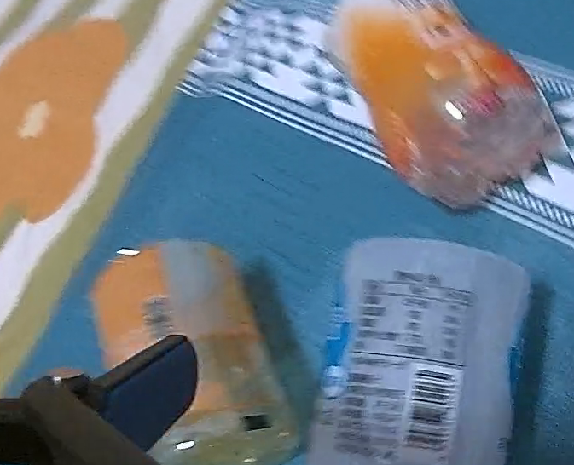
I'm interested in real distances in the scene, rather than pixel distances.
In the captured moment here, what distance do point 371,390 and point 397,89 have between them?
0.100 m

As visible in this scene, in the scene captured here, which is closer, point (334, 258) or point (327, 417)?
point (327, 417)

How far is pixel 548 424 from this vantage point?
192mm

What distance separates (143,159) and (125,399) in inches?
8.74

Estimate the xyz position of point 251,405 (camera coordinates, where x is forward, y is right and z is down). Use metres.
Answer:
(0.197, -0.012, 0.055)

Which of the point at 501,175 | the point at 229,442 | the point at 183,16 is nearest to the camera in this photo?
the point at 229,442

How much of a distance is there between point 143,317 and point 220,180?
10.1 cm

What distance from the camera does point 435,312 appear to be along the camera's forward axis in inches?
6.55

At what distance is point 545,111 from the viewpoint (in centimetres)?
23.5

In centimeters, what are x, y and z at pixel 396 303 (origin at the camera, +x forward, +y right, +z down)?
(17.0, 2.9, 1.9)

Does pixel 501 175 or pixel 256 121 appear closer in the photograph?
pixel 501 175

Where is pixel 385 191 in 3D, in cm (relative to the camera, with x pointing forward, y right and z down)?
(25.4, 4.0, -1.7)

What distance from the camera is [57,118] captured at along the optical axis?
677 millimetres

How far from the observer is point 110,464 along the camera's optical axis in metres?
0.077

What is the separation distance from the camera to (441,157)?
0.657ft

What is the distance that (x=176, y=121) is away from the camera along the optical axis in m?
0.323

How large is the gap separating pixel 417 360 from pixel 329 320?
82 millimetres

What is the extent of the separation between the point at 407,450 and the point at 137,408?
0.070m

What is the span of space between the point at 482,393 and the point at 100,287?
0.136m

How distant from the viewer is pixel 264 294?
0.259 meters

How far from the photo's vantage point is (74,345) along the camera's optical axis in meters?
0.295

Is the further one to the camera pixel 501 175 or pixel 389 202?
pixel 389 202

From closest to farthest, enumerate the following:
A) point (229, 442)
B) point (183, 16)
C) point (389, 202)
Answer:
point (229, 442) < point (389, 202) < point (183, 16)
